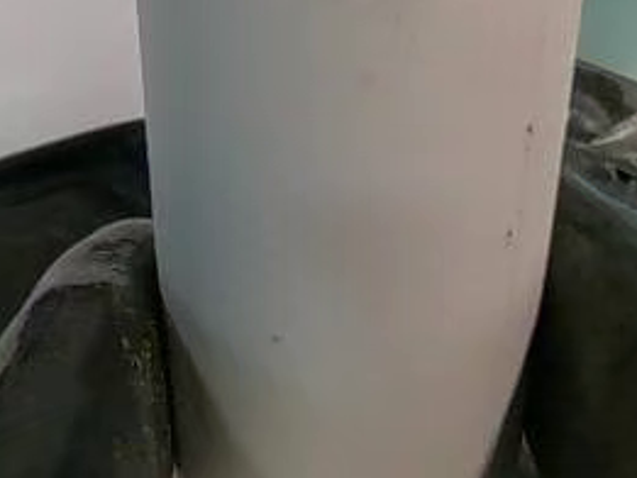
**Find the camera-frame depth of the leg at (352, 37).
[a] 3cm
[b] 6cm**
b

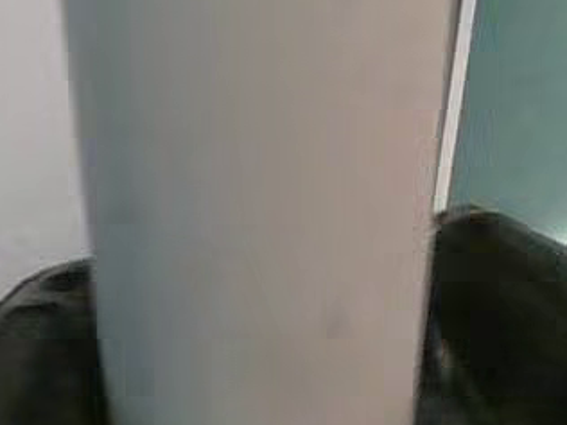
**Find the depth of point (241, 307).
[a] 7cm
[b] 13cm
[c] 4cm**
a

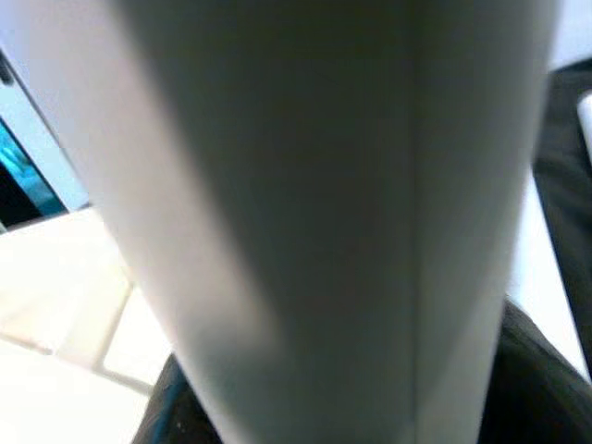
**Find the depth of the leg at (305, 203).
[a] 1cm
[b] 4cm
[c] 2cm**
b

